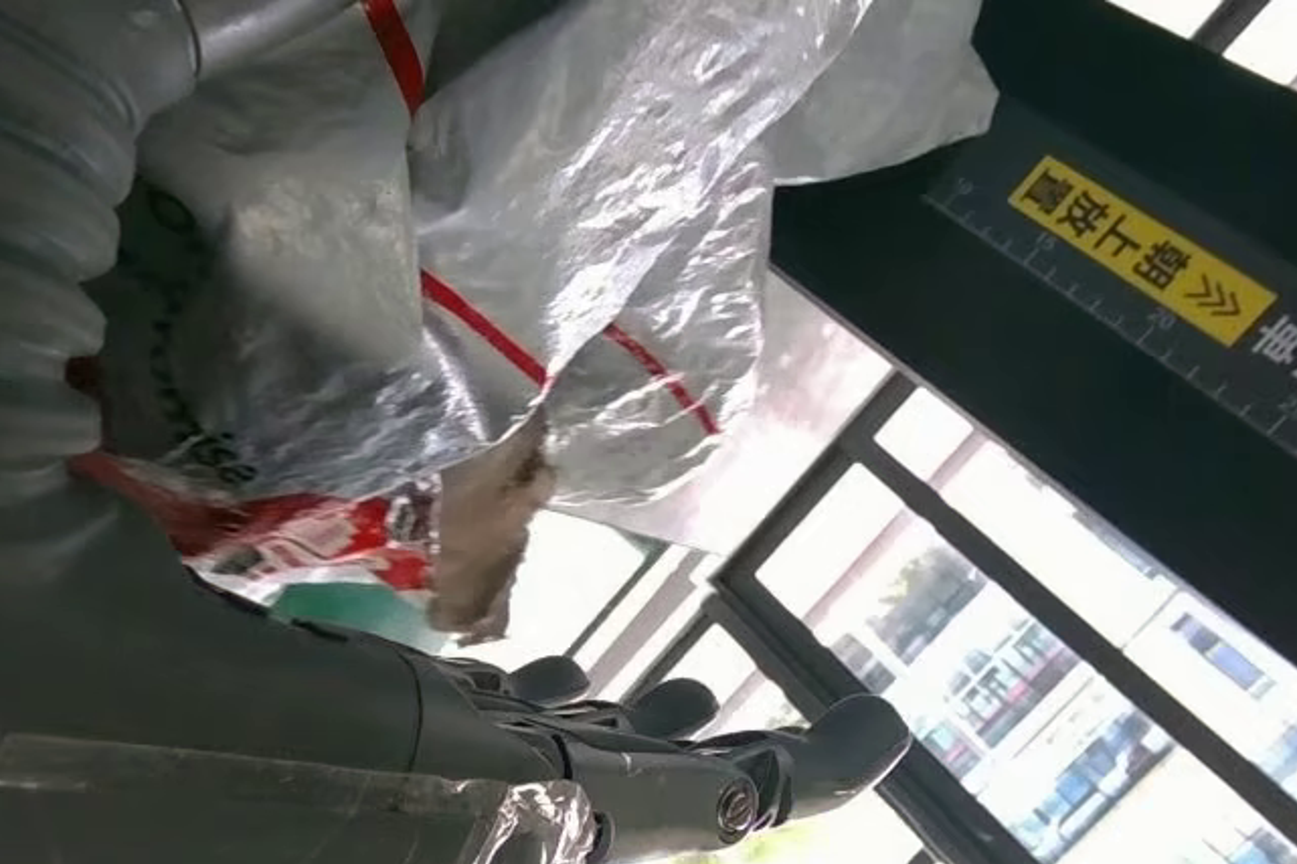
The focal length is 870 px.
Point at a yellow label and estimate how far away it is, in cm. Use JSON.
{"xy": [1158, 262], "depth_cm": 27.6}
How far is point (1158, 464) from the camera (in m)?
0.27
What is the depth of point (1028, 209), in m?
0.30
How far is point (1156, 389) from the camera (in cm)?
27.4
